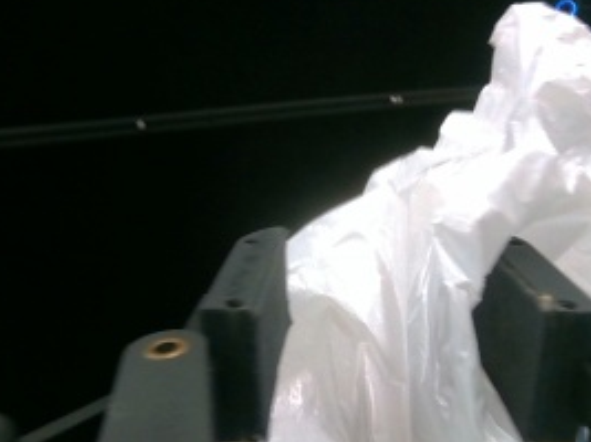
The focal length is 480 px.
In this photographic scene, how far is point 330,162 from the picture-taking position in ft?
4.005

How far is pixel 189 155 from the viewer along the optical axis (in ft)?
3.705

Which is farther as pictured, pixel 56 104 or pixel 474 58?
pixel 474 58

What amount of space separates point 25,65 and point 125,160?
25.8cm

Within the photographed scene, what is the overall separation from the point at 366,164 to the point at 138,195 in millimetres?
561

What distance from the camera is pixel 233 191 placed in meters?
1.174

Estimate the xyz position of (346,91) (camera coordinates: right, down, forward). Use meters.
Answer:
(0.127, -0.321, 1.193)

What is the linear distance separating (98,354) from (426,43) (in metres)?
1.121

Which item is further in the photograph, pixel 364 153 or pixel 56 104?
pixel 364 153

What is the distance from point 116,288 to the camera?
3.787 feet

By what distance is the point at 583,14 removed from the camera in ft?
4.279

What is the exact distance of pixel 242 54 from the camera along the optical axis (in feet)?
3.638

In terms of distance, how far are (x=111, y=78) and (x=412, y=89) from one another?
28.28 inches

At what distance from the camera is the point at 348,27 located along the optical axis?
1.160 metres

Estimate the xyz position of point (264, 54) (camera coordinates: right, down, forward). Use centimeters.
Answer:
(-6.9, -38.4, 112.3)

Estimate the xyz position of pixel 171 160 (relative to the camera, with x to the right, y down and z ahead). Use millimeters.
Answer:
(-279, -138, 1122)

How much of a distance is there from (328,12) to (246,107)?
297 millimetres

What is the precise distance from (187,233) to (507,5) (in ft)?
3.377

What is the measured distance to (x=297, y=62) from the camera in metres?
1.146

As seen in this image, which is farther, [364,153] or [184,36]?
[364,153]

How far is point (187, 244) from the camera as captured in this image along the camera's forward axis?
1.176 metres
